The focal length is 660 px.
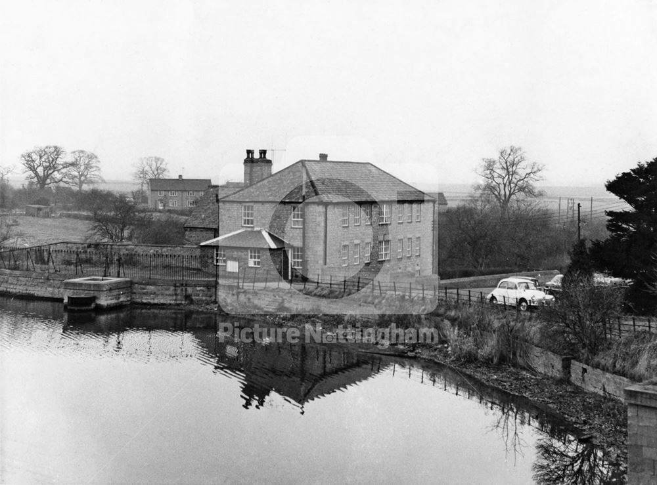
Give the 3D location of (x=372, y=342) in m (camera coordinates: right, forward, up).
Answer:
(1.69, 25.36, -3.81)

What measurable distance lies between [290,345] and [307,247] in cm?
771

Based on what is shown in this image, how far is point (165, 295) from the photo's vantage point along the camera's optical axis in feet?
111

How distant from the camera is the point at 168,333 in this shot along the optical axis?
2803 cm

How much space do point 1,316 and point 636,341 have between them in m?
26.6

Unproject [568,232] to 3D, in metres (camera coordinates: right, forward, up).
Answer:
(18.74, 51.84, 0.77)

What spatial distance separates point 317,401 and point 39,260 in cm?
2772

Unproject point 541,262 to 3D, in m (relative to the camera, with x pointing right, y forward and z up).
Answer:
(14.48, 45.25, -1.34)

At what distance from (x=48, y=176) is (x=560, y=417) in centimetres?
6556

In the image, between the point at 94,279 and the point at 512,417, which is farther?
the point at 94,279

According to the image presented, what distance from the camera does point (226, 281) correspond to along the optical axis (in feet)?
109

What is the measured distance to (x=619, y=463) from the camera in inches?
560

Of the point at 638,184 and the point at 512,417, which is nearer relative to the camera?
the point at 512,417

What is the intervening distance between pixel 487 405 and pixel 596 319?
13.0 ft

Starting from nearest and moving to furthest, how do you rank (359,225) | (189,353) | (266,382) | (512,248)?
(266,382), (189,353), (359,225), (512,248)

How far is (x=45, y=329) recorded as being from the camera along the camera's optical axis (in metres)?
28.0

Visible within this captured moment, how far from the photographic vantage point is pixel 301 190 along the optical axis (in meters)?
32.8

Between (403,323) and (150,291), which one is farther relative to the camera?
(150,291)

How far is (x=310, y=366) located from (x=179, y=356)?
492 cm

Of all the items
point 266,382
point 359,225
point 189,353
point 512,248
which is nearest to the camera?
point 266,382

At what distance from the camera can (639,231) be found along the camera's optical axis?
23312 millimetres

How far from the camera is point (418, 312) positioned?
25.8 metres

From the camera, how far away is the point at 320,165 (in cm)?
3553
